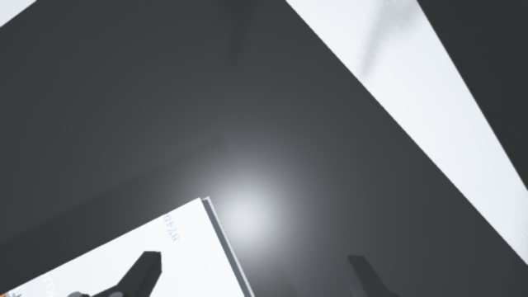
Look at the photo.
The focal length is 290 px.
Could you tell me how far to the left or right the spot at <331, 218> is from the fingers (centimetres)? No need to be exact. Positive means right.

6

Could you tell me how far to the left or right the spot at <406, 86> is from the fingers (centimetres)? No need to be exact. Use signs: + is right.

12

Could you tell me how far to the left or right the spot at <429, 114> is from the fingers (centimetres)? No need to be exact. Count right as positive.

14

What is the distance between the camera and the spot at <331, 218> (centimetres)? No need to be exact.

23

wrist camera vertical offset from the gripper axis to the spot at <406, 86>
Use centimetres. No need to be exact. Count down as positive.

-8

